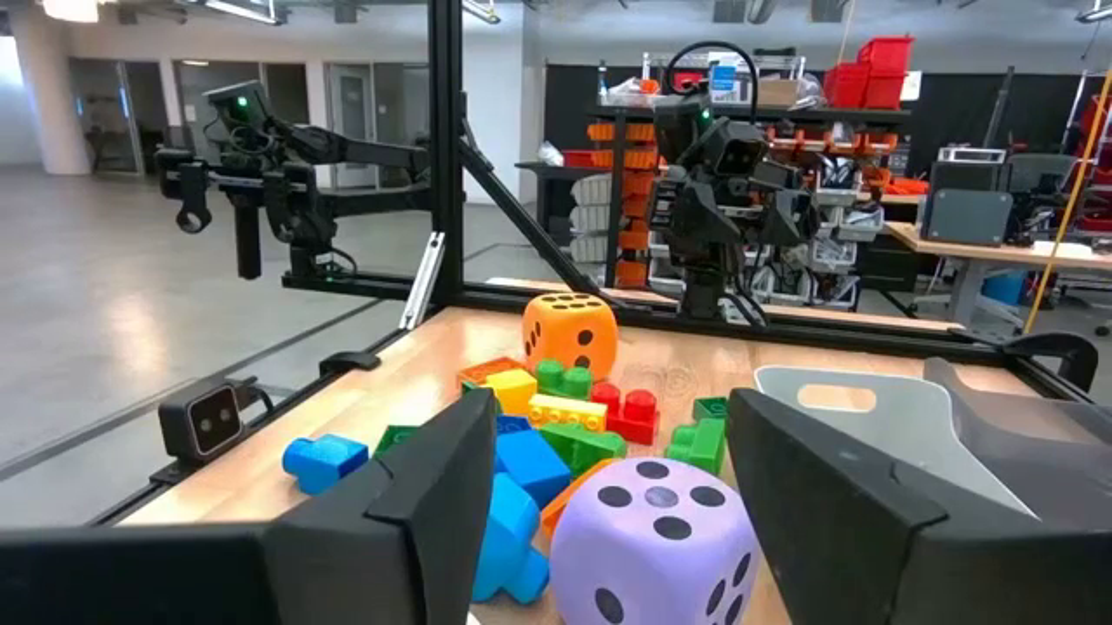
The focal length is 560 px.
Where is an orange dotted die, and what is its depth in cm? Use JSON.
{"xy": [569, 323], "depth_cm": 55.3}
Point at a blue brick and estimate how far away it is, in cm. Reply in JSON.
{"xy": [318, 460], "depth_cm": 37.8}
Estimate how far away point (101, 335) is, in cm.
284.9
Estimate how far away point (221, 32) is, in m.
5.135
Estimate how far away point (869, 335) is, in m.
0.714
